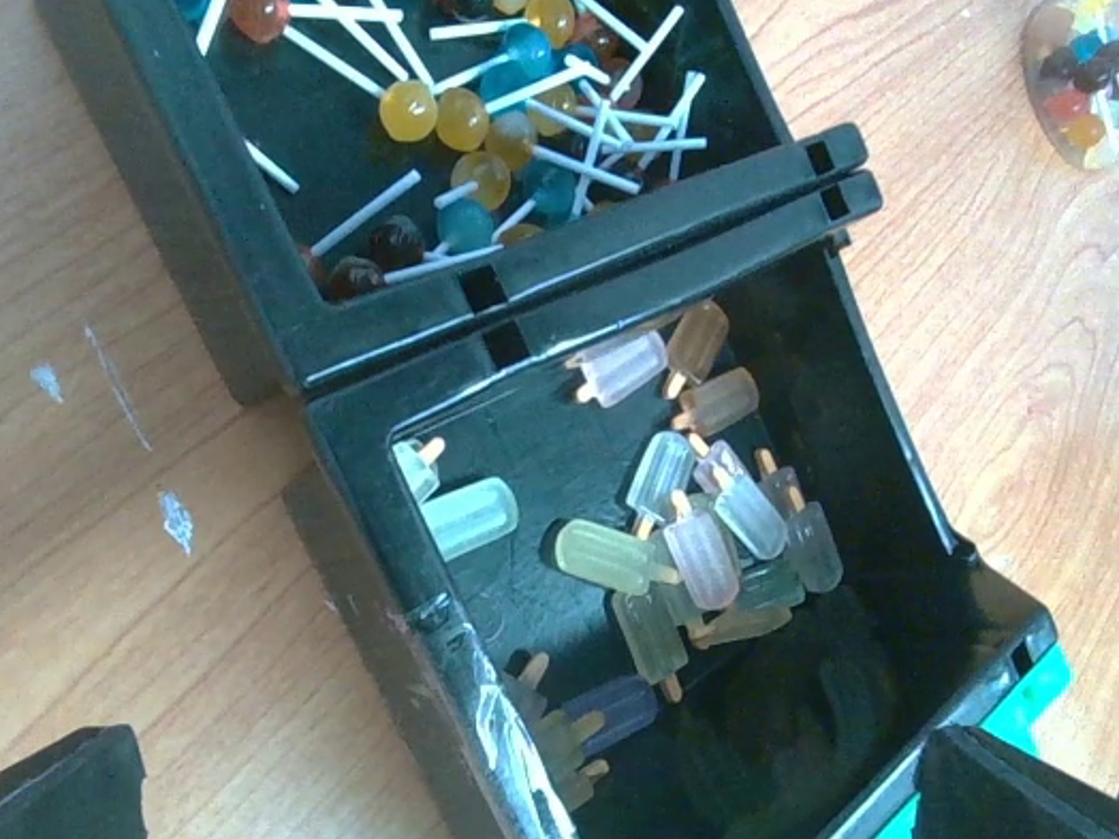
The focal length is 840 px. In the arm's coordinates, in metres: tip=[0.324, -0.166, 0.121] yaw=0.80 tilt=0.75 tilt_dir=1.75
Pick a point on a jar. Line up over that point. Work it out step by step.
Jar: at (1117, 60)
Where the gripper would land: (303, 697)
Error right in the image ≈ 0.317 m
Error up in the image ≈ 0.244 m
Image right, in the arm's axes = (cos(yaw), sin(yaw)) = (cos(0.80), sin(0.80)) = (0.697, 0.717)
Image up, in the arm's axes = (-sin(yaw), cos(yaw)) = (-0.717, 0.697)
Move = error right * image right + error up * image up = 0.317 * (0.697, 0.717) + 0.244 * (-0.717, 0.697) = (0.046, 0.397) m
Goal = tip + move = (0.324, -0.166) + (0.046, 0.397) = (0.370, 0.231) m
Distance to move = sqrt(0.046^2 + 0.397^2) = 0.400 m
Already lined up (within 0.02 m)? 0.400 >= 0.02, so no
